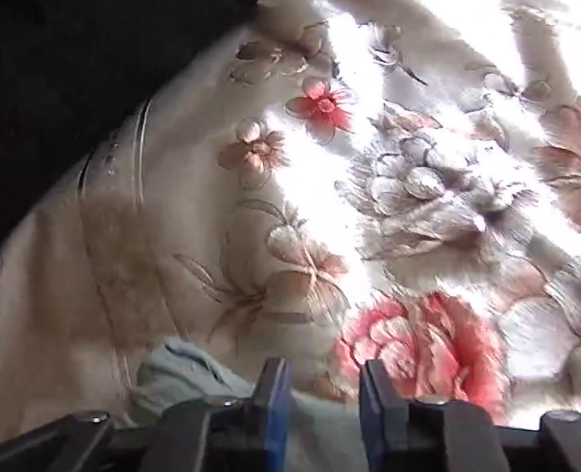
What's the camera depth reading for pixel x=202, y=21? Depth: 0.336 m.
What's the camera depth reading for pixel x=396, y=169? Depth: 0.290 m.
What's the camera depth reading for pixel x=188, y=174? Depth: 0.288 m.
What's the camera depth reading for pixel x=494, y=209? Depth: 0.275 m.
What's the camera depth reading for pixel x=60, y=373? Depth: 0.251 m.
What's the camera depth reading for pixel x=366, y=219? Depth: 0.273 m.
